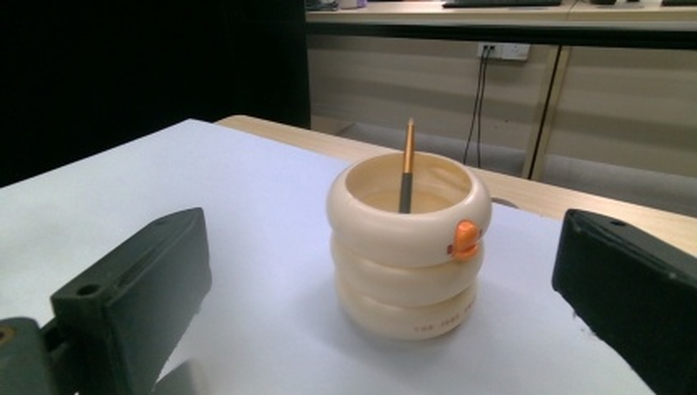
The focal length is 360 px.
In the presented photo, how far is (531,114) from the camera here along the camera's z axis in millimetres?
1342

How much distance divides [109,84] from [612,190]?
1690mm

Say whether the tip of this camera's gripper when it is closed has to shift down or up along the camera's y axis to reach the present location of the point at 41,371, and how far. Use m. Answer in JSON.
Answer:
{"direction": "down", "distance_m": 0.016}

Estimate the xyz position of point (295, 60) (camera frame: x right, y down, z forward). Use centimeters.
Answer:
(-20.2, -52.1, 136.4)

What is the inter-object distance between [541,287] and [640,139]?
4.171 feet

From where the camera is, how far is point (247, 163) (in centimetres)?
48.1

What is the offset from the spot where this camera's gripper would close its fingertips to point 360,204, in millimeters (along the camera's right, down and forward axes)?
(-1, -2, 93)

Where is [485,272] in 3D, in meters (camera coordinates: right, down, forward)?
(0.111, 0.061, 0.287)

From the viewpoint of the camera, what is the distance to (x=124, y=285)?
60mm

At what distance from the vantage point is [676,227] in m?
0.350

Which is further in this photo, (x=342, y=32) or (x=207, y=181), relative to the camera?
(x=342, y=32)

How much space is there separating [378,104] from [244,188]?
133.3 cm

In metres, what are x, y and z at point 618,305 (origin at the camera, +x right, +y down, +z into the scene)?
(0.055, 0.022, 0.072)

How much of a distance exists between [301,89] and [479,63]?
27.15 inches

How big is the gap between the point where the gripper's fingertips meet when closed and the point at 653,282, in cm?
6.8

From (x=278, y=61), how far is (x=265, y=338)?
1.299 meters

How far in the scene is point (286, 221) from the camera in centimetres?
36.3

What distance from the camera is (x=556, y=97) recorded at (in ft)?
4.173

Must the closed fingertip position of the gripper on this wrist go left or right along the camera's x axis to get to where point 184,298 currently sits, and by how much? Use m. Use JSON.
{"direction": "left", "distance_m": 0.044}

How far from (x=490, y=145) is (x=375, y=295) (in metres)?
1.407

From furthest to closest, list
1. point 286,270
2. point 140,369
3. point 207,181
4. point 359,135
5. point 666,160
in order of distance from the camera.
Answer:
point 359,135 > point 666,160 > point 207,181 > point 286,270 > point 140,369

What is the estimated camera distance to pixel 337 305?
26.8 centimetres

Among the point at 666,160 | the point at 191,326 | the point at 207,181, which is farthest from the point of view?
the point at 666,160

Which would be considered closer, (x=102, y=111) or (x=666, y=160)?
(x=102, y=111)

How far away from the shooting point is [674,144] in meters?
1.144

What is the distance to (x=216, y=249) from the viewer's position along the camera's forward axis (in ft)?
1.090

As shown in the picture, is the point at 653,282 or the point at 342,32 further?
the point at 342,32
